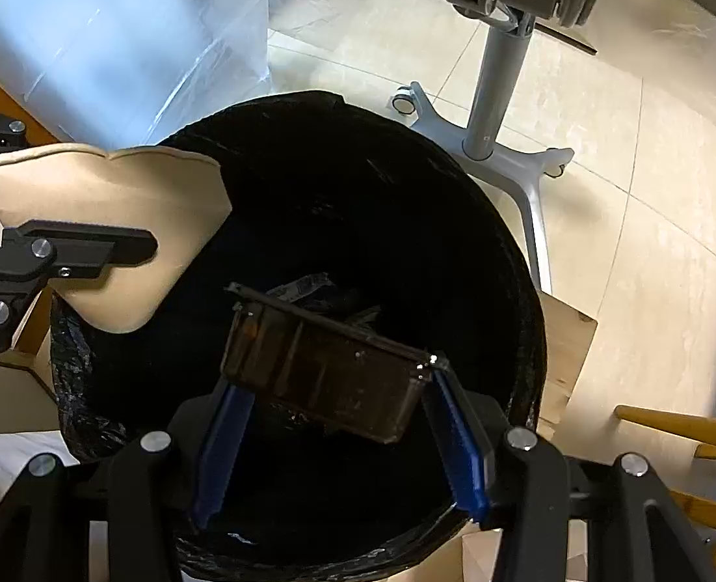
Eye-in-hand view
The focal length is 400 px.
Is the separation between the spot at [234, 109] and the camera under 40 cm?
[a] No
[b] Yes
b
Is the separation between the spot at [554, 420] and the camera under 50 cm?
[a] No
[b] Yes
b
Is the separation between the brown tray at pixel [320, 377] and the camera under 22 cm?
[a] Yes
[b] No
a
Is the separation between the spot at [179, 183] and the camera under 7 cm?
[a] Yes
[b] No
b
Is the separation between the spot at [683, 251] and the camera under 50 cm?
[a] No
[b] Yes
a
Is the separation between the spot at [274, 562] and the camera under 10 cm?
[a] No
[b] Yes
a
